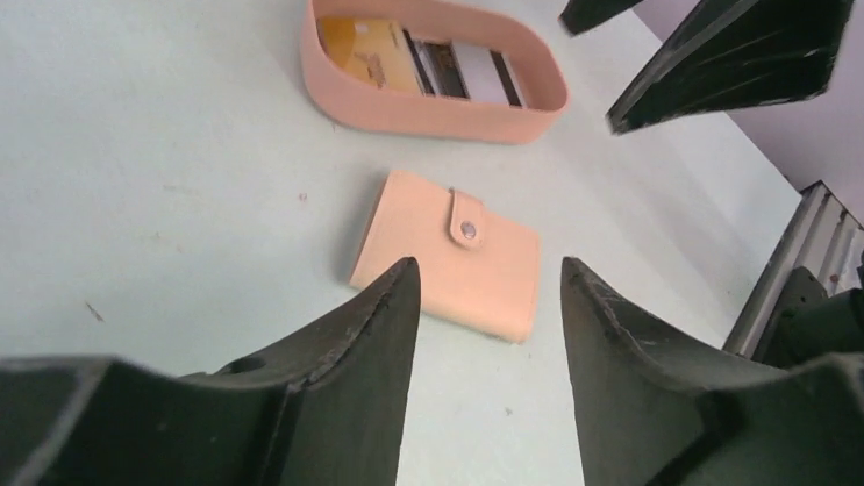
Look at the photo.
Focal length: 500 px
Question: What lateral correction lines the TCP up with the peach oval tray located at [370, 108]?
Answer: Left: 7.1 centimetres

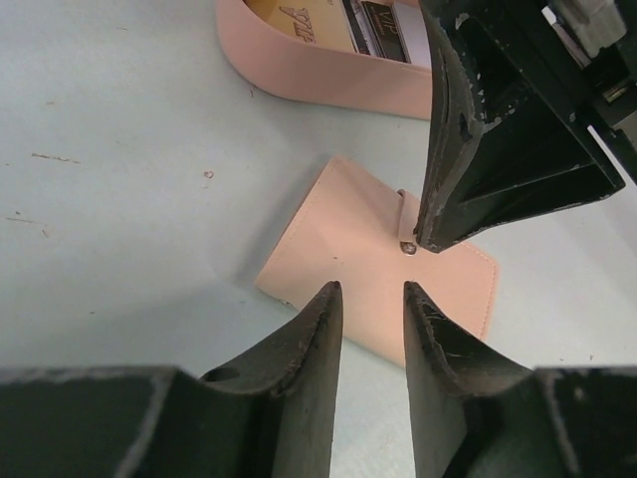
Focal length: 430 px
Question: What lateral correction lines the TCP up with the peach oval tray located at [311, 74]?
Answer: Left: 3.0 centimetres

